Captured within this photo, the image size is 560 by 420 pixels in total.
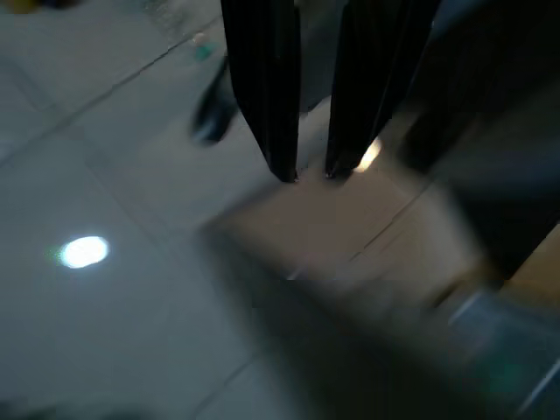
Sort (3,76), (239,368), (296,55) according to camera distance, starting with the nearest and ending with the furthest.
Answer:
(296,55) → (3,76) → (239,368)

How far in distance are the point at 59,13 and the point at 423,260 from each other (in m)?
0.896

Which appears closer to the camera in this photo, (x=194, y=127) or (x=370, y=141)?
(x=370, y=141)

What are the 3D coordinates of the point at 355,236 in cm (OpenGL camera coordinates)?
(18.1, -5.1, -83.0)

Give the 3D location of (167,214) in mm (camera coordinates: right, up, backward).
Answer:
(-219, 1, -665)

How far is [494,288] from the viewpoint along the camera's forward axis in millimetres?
811

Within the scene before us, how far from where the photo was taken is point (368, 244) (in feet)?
2.773

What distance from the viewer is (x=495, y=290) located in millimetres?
784

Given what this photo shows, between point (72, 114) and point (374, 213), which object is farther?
point (374, 213)

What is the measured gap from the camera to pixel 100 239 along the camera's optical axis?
2.010 ft

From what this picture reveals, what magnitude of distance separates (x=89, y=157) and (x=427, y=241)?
755 mm

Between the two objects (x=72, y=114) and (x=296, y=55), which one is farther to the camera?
(x=72, y=114)

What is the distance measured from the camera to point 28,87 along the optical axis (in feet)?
1.826

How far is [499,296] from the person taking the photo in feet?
2.503

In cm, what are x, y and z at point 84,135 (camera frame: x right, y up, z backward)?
(-34.3, 14.1, -59.6)

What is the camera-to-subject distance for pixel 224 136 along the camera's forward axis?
68.6cm

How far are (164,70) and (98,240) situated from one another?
33.1 cm

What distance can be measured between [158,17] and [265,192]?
38.0cm

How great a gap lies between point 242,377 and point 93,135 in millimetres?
575

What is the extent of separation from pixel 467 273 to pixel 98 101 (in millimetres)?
940

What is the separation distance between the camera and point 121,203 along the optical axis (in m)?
0.630

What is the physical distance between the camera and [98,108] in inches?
23.61

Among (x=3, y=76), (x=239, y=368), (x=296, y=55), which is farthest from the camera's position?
(x=239, y=368)
